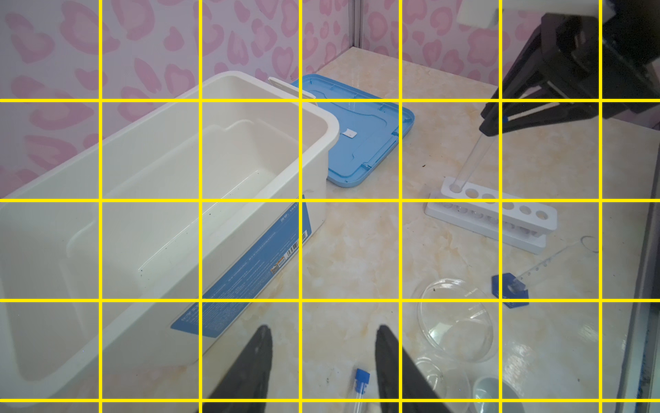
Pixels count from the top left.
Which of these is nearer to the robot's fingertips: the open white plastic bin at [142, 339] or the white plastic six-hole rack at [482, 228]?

The open white plastic bin.

